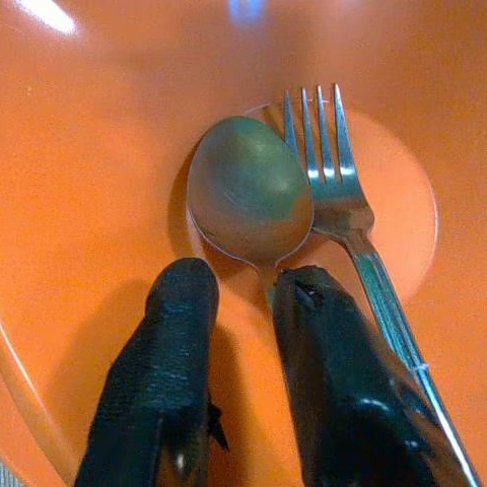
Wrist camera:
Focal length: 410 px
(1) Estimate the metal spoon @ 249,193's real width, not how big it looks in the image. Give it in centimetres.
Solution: Roughly 4.5cm.
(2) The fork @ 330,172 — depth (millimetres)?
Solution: Roughly 144mm.
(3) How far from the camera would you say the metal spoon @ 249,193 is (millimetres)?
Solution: Roughly 124mm.
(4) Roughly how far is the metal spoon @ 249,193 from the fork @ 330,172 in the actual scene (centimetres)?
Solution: Roughly 3.7cm.
